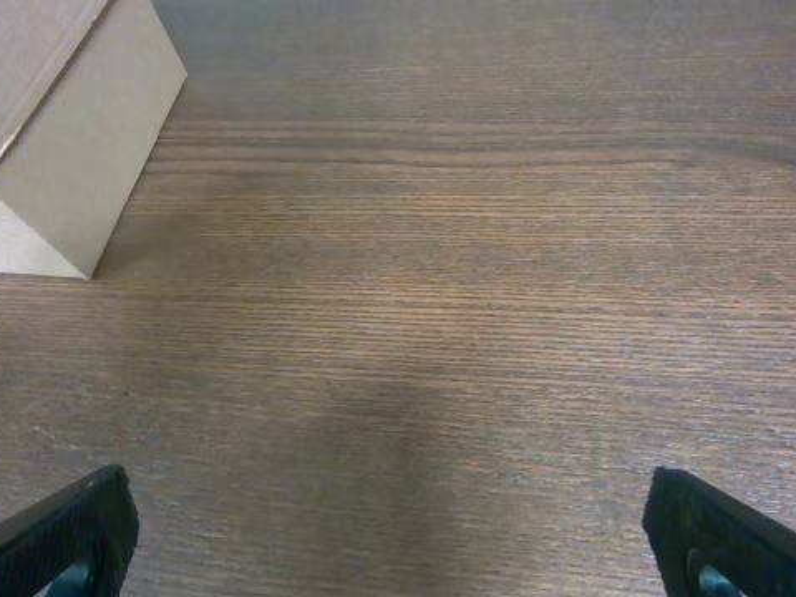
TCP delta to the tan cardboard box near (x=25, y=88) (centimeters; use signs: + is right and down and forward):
(-13, -6, +13)
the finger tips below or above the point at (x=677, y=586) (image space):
above
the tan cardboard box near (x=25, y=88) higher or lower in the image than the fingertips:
higher
